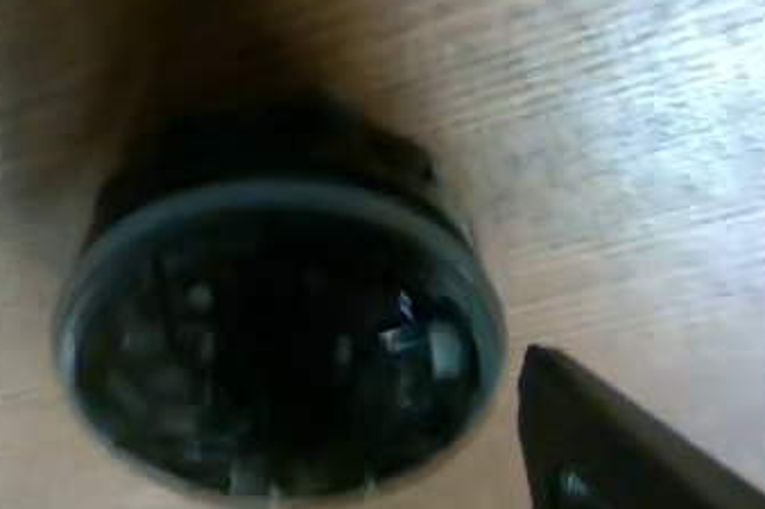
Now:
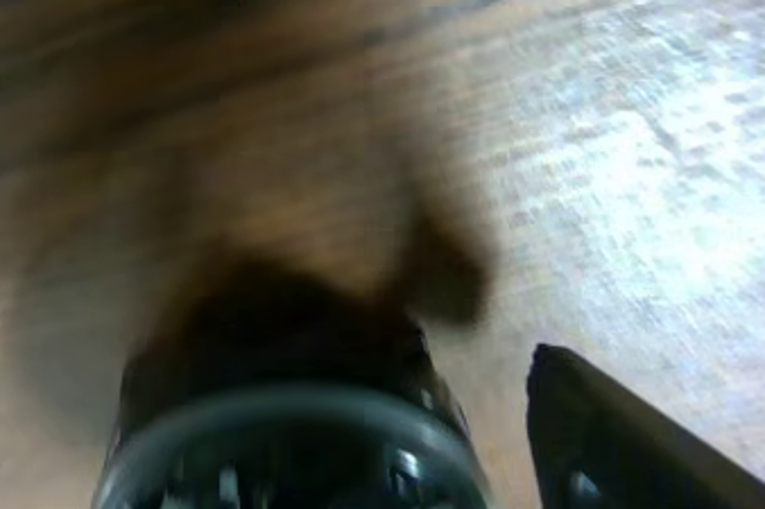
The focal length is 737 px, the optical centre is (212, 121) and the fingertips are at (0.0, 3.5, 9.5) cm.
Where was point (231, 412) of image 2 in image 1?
[208, 205]
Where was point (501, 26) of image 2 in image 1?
out of view
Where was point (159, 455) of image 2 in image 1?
[125, 254]
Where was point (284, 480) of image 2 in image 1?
[259, 283]
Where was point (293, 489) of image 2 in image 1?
[269, 293]
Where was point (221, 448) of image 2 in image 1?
[195, 247]
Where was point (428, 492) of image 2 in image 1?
[430, 304]
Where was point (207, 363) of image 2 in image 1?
[180, 155]
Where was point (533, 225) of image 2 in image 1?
[528, 19]
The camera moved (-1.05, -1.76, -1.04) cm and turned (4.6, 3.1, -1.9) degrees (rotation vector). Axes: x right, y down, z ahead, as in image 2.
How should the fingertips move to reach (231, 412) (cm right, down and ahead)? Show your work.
Same point in image 1: (208, 205)
Lens distortion: small
Without the rotation = (208, 205) rotated by (-4.6, -3.1, 1.9) degrees = (164, 265)
Disparity in y = 265 - 412 = -147 px
Pixels from centre = 265 - 121 = 144 px
Depth = (focal length × move down - pixels from centre × move ahead) / disparity = (737 × (-1.76) - 144 × (-1.04)) / (-147) = (-1297.12 - (-149.76)) / (-147) = -1147.36 / (-147) = 7.8 cm
Right of the camera = (x - centre x) × depth / focal length = (231 - 212) × 7.8 / 737 = 0.2 cm
Down from the camera = (y - centre y) × depth / focal length = (412 - 121) × 7.8 / 737 = 3.1 cm
Offset = (right, down, depth) - fingertips = (0.2, 3.1, 7.8) - (0.0, 3.5, 9.5) = (0.2, -0.4, -1.7) cm
If I closed now, would that point be between the fingertips? maybe
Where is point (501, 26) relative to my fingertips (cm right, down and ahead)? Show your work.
Same point in image 1: out of view, so can't triangulate
Depth by eye ≈ 8.6 cm
Right of the camera = (x - centre x) × depth / focal length = (501 - 212) × 8.6 / 737 = 3.4 cm
Down from the camera = (y - centre y) × depth / focal length = (26 - 121) × 8.6 / 737 = -1.1 cm
Offset = (right, down, depth) - fingertips = (3.4, -1.1, 8.6) - (0.0, 3.5, 9.5) = (3.4, -4.6, -0.9) cm
If I closed now, would that point be between the fingertips? no
